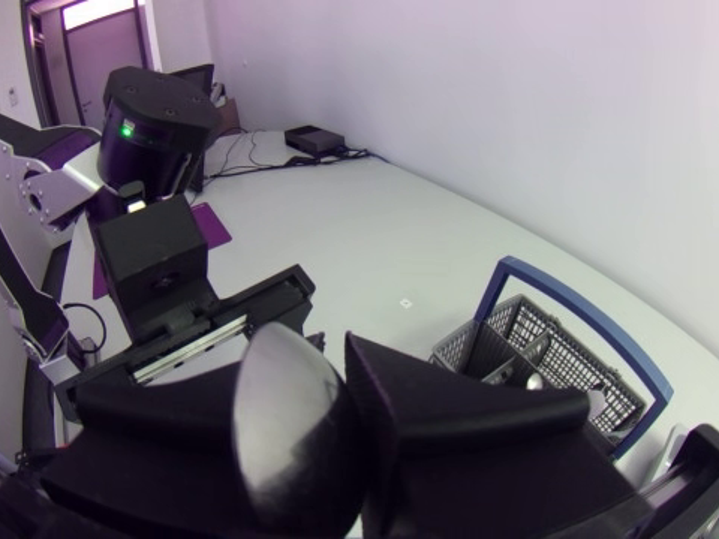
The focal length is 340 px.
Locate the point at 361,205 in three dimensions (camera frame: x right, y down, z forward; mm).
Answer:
(6, -153, 813)

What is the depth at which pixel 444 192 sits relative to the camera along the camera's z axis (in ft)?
2.815

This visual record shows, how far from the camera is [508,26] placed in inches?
20.38

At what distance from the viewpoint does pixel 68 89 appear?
2.513 metres

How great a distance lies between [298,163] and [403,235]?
1.697ft

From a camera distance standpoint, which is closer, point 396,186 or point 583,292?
point 583,292

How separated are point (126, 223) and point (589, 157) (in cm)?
70.9

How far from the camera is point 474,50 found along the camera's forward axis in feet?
2.020

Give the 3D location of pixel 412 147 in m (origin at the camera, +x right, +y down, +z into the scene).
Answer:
(0.156, -0.348, 0.926)

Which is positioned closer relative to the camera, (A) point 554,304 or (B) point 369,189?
(A) point 554,304

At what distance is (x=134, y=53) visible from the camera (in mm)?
2772

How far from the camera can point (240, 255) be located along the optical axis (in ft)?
2.192

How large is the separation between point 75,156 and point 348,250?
0.543 meters

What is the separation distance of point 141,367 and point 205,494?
5.52 inches

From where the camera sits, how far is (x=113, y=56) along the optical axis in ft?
8.687

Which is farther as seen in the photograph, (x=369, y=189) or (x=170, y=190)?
(x=369, y=189)

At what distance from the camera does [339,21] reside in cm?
90.4
